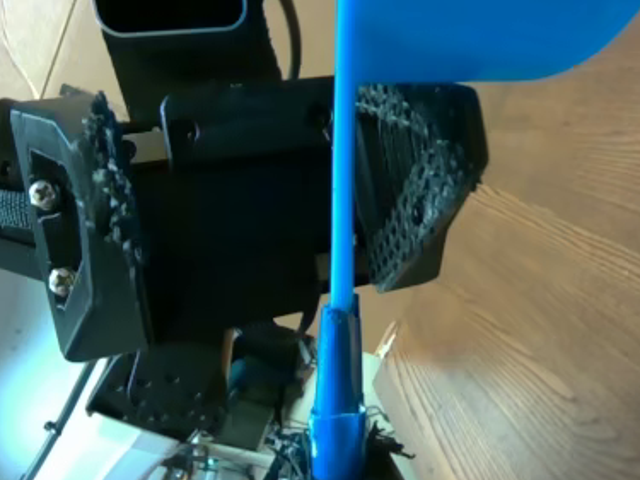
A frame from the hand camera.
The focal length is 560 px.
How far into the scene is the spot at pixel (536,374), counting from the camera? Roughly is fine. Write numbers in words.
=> sixty-three centimetres
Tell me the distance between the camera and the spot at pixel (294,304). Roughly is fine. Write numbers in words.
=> seventeen centimetres
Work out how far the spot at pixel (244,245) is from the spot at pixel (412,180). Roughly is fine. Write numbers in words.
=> six centimetres
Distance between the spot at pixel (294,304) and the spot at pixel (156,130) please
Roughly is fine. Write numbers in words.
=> seven centimetres
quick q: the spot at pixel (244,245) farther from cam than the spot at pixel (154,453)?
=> no
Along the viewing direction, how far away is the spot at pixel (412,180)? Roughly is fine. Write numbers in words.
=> thirteen centimetres
